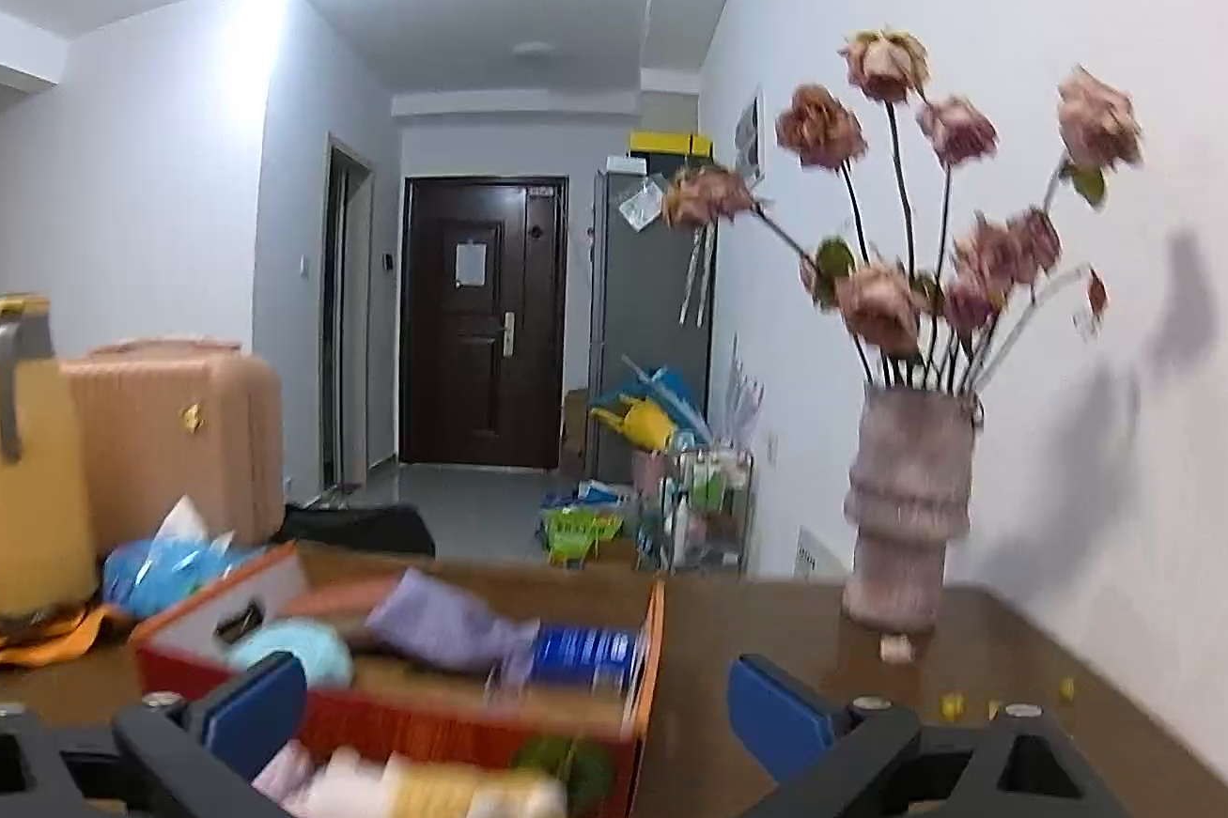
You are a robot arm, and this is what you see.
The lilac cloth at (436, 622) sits 533 mm from the camera.
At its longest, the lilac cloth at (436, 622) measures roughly 123 mm.
